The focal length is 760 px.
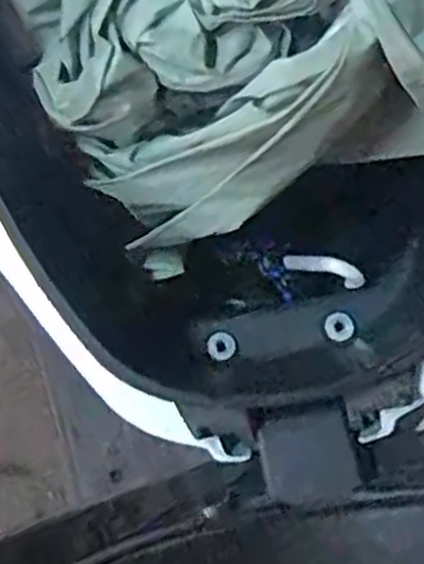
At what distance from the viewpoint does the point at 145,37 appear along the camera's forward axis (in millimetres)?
366

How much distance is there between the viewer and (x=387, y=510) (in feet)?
1.32

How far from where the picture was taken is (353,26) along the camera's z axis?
0.34 meters

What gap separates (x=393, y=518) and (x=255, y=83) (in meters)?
0.22

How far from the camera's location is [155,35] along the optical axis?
366 millimetres

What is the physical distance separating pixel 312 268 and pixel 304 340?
4.9 centimetres

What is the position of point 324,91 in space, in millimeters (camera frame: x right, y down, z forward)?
(54, -92, 357)

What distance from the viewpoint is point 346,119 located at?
15.43 inches

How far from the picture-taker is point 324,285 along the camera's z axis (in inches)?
21.25

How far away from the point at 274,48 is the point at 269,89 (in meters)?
0.02

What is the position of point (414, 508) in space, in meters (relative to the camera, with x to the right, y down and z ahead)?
(0.095, 0.104, 0.399)

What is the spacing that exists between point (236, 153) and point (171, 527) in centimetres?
19.2

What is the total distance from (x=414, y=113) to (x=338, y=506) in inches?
8.59

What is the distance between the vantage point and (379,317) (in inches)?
20.13

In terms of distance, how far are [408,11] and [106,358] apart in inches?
9.42

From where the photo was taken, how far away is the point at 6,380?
1.02m

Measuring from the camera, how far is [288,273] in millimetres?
552

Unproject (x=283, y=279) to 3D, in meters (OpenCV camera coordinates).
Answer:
(0.051, -0.004, 0.554)
